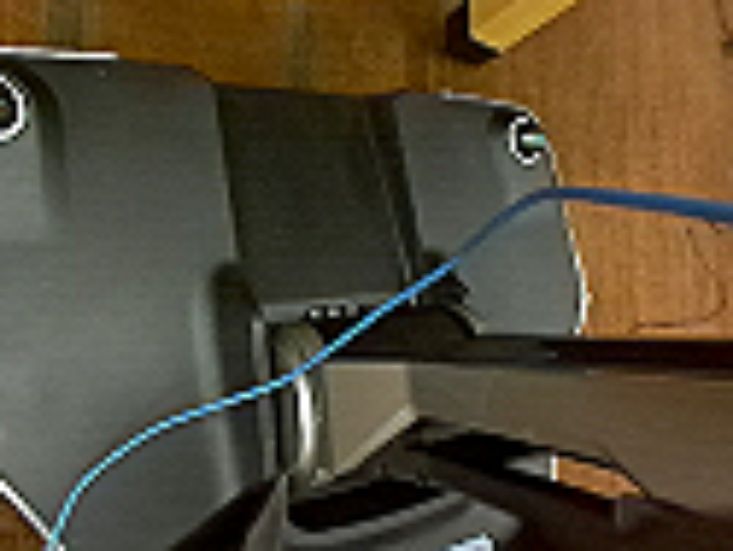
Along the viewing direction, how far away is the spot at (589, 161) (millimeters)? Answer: I'd estimate 1099 millimeters.
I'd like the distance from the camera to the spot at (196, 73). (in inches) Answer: It's about 18.2 inches away.
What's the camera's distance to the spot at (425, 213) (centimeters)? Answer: I'd estimate 54.9 centimeters.
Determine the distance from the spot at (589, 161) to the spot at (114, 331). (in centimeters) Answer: They're about 99.7 centimeters apart.
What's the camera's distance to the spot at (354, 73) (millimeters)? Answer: That's 864 millimeters.
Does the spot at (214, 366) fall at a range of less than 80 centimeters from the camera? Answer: yes
